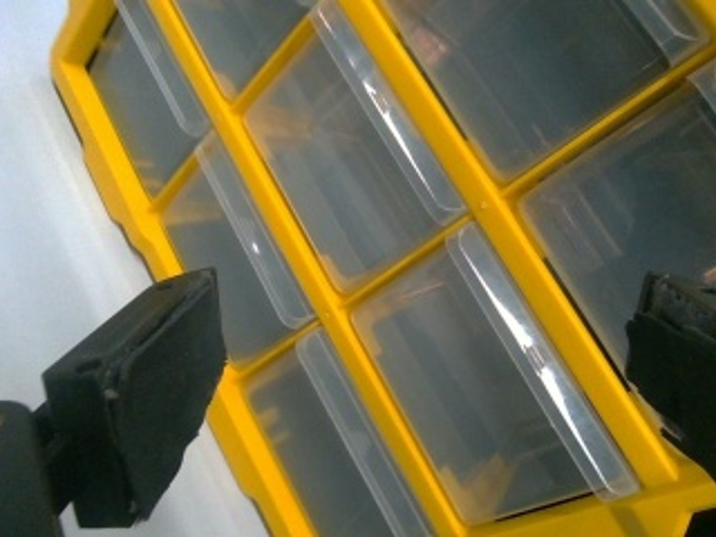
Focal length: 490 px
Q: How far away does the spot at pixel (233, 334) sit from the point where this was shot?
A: 0.289 metres
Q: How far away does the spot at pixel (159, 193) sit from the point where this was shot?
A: 0.302 metres
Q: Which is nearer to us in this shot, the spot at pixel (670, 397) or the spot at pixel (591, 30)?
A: the spot at pixel (670, 397)
